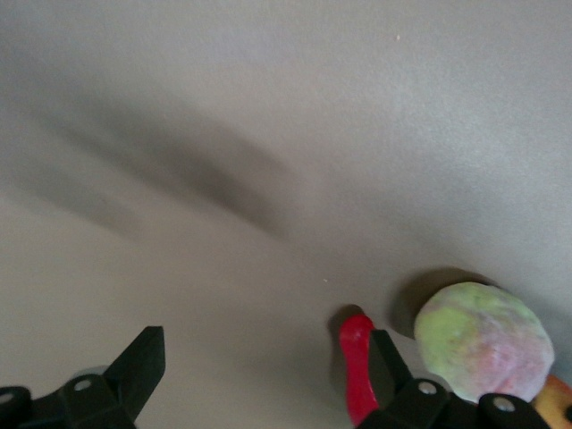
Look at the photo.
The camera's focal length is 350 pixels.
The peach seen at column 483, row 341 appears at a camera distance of 20.0 cm.
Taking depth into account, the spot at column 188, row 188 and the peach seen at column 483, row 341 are 19.6 cm apart.
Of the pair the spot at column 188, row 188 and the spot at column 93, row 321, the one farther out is the spot at column 93, row 321.
